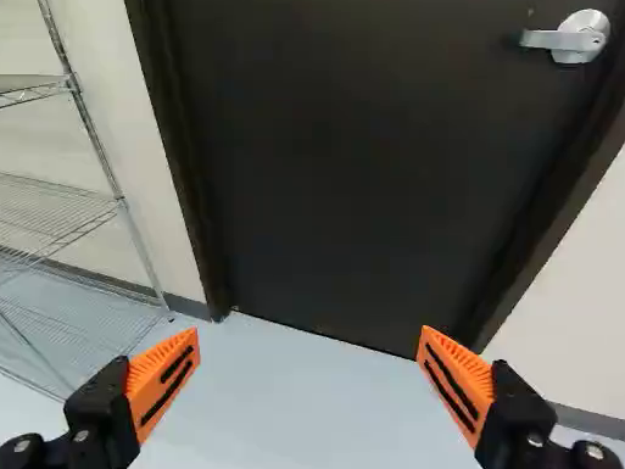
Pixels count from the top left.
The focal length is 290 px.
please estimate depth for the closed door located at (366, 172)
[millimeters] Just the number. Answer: 772
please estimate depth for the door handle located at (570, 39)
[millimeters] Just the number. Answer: 500
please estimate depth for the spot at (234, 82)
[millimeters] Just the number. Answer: 755
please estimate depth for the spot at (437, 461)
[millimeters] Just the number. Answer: 843
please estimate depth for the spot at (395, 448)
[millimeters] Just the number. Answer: 872
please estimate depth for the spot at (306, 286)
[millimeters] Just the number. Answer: 1053
